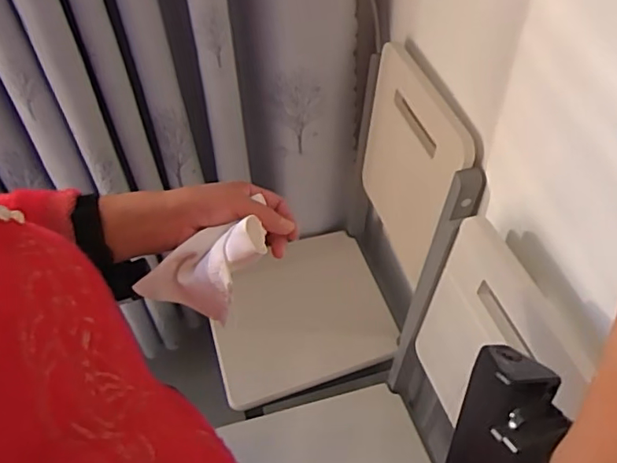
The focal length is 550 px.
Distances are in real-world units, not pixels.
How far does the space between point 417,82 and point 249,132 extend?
326mm

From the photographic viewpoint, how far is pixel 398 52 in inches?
35.69

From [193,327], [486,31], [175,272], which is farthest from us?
[193,327]

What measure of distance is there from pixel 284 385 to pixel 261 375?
50 mm

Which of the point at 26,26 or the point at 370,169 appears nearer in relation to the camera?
the point at 26,26

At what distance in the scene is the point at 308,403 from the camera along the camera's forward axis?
104.7 cm

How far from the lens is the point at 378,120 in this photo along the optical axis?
3.337 ft

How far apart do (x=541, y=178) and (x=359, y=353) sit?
566mm

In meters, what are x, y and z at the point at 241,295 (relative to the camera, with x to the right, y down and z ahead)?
(-0.148, 0.141, 1.203)

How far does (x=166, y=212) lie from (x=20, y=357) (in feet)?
0.773

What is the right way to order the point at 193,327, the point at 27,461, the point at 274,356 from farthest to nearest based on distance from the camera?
the point at 193,327
the point at 274,356
the point at 27,461

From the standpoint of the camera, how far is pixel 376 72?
0.957m

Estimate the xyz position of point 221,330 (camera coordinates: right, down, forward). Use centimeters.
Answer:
(-18.2, 20.7, 114.6)

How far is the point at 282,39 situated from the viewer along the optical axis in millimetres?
883

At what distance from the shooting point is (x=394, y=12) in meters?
0.926

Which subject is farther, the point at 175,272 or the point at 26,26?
the point at 26,26

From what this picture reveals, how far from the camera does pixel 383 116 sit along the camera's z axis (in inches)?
39.68

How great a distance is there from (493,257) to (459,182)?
133 mm

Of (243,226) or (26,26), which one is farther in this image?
(26,26)

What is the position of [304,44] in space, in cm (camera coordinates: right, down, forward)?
(-0.6, -30.4, 89.0)

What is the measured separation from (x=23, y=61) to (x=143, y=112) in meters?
0.196

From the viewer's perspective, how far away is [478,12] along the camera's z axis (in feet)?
2.853

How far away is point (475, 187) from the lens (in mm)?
770
